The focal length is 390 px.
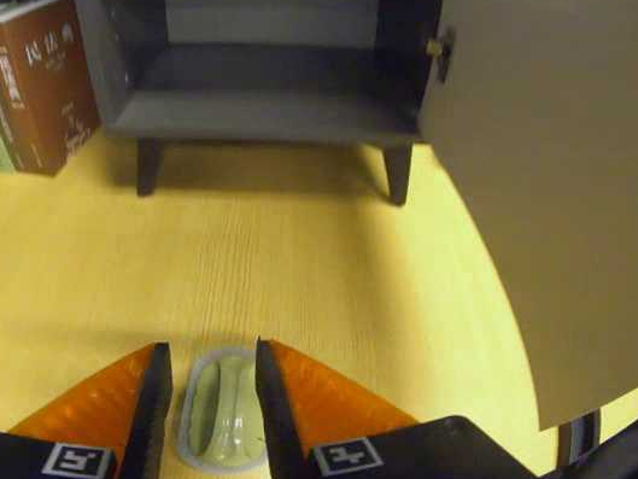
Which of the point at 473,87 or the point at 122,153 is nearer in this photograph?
the point at 473,87

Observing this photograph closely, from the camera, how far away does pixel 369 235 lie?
45.5cm

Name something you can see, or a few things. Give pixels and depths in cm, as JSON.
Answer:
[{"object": "smooth oval dish", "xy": [224, 424], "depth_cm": 27.0}]

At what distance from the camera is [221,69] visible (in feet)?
1.558

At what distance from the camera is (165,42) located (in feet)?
1.747

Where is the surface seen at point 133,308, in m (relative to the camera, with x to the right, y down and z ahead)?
(-0.175, 0.082, 0.350)

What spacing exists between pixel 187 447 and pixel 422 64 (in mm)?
495

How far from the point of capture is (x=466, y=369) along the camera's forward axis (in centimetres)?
35.1

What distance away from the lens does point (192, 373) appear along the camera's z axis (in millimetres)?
318

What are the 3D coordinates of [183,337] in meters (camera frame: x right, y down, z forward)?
(-0.119, 0.108, 0.344)

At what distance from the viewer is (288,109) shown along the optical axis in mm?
413

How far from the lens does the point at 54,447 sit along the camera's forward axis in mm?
64

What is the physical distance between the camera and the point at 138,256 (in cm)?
39.0

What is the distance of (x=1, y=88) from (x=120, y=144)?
20.3 centimetres

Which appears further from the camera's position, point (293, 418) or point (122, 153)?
point (122, 153)

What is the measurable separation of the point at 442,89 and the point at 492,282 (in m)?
0.246

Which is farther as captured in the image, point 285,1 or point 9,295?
point 285,1

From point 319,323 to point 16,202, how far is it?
41.8 centimetres
